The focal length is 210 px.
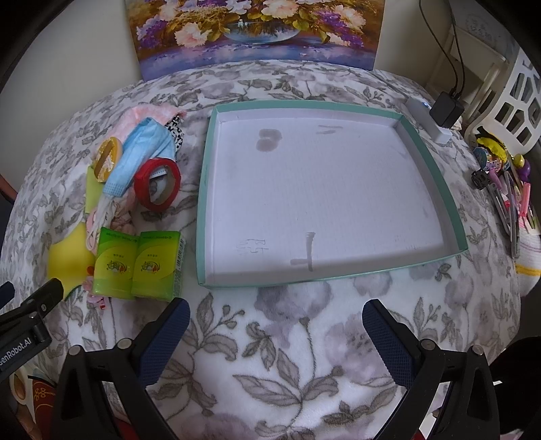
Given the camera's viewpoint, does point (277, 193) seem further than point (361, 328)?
Yes

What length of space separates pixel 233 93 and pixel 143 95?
0.233 metres

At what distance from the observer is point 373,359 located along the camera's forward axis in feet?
0.507

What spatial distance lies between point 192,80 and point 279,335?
0.477 m

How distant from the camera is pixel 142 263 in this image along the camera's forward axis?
163 mm

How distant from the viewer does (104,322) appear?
0.522ft

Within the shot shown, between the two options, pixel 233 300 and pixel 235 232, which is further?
pixel 235 232

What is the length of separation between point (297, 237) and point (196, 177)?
13.5cm

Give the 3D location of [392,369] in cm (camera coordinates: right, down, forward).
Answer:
(5.1, 5.7, 6.6)

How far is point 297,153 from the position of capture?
0.233 m

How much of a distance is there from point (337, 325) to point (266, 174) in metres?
0.170

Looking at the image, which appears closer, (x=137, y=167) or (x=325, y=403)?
(x=325, y=403)

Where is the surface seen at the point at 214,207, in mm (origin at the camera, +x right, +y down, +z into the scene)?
(-61, -31, 206)

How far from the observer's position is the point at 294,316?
0.172 metres

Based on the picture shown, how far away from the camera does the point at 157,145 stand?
0.578 feet

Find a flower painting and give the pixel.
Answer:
(256,30)

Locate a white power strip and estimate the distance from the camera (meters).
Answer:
(427, 120), 0.267 meters

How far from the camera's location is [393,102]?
0.303m

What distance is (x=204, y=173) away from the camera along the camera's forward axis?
18.9cm
